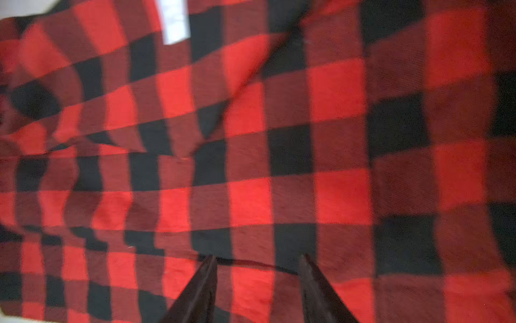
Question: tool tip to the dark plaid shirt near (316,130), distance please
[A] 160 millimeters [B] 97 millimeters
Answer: B

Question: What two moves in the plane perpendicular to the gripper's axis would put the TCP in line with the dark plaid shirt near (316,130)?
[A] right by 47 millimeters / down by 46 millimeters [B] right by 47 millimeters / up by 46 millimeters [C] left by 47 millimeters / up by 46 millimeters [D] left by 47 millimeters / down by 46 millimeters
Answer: B

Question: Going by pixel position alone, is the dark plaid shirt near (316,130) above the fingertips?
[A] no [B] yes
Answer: B

